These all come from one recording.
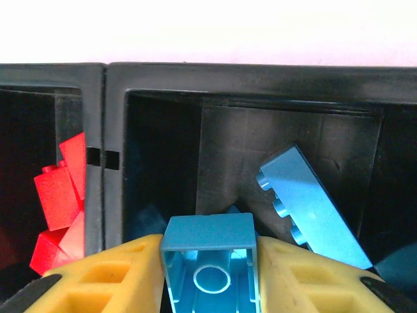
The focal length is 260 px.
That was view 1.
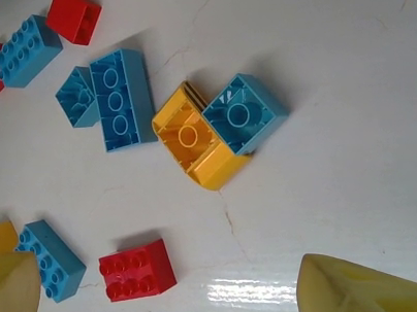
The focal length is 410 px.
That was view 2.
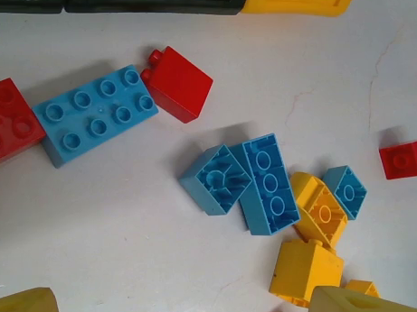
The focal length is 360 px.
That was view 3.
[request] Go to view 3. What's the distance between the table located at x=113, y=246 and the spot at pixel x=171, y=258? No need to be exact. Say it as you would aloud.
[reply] Thirty-eight millimetres.
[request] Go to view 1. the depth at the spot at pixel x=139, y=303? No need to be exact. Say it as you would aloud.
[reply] Sixty-three millimetres.
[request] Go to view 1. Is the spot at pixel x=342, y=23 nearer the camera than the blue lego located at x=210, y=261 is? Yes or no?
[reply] No.
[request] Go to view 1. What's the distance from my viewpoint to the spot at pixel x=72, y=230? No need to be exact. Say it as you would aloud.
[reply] One hundred forty-seven millimetres.
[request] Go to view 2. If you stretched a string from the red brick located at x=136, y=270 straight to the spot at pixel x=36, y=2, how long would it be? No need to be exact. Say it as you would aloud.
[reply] Two hundred thirty-six millimetres.
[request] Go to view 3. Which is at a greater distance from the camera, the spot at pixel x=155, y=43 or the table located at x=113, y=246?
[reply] The spot at pixel x=155, y=43.
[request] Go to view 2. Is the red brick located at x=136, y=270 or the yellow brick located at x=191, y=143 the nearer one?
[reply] The yellow brick.
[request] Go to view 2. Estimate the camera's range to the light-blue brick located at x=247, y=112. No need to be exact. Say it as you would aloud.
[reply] Two hundred fifteen millimetres.
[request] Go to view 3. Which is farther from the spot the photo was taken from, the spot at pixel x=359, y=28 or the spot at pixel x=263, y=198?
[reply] The spot at pixel x=359, y=28.
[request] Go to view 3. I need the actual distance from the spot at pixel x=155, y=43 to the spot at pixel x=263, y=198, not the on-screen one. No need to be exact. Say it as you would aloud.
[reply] One hundred twenty-seven millimetres.
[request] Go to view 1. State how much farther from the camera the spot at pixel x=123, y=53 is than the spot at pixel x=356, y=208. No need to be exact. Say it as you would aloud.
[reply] Thirty-five millimetres.
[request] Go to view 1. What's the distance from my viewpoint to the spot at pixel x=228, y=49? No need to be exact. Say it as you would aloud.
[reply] One hundred fifty-one millimetres.
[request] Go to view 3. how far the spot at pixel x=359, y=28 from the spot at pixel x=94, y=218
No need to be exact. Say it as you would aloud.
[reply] Three hundred thirty-nine millimetres.
